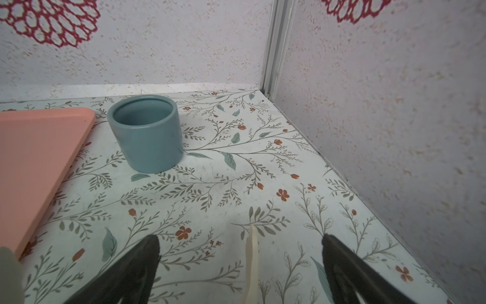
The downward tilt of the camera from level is 41 degrees.
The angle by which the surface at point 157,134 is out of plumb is 1 degree.
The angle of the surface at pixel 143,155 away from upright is 4 degrees.
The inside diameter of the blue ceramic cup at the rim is 68 millimetres.
